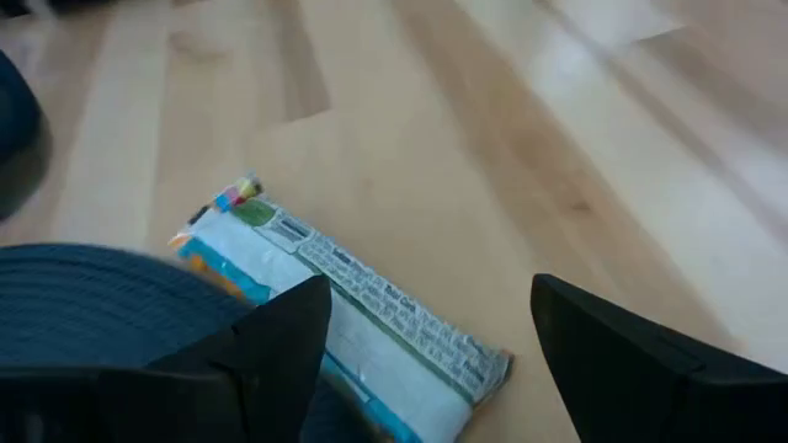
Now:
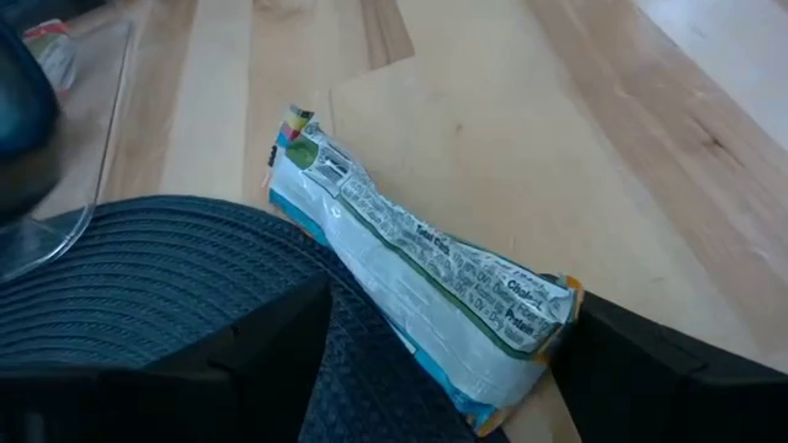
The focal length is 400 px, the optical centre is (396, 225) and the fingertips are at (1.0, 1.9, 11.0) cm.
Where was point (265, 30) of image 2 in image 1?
[182, 70]
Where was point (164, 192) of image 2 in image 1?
[55, 239]
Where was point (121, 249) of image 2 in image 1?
[3, 302]
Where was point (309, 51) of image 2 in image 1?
[227, 97]
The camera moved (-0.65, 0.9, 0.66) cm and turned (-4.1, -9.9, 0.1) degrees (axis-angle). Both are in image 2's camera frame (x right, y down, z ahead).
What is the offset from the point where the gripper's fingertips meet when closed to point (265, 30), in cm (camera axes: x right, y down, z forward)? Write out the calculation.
In image 1: (182, 70)
Lens distortion: small, but the shift is too small to rely on once the turn is undone
Depth ≈ 23.1 cm
Right of the camera ≈ -7.7 cm
Down from the camera ≈ -11.4 cm
Offset = (right, down, depth) - fingertips = (-7.7, -11.4, 23.1) - (1.0, 1.9, 11.0) = (-8.7, -13.3, 12.1) cm
Between the fingers? no
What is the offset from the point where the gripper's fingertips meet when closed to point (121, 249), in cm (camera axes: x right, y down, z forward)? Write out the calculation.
In image 1: (3, 302)
Lens distortion: too large to triangulate
Depth ≈ 16.6 cm
Right of the camera ≈ -11.6 cm
Down from the camera ≈ 1.0 cm
Offset = (right, down, depth) - fingertips = (-11.6, 1.0, 16.6) - (1.0, 1.9, 11.0) = (-12.6, -0.9, 5.6) cm
Between the fingers? no
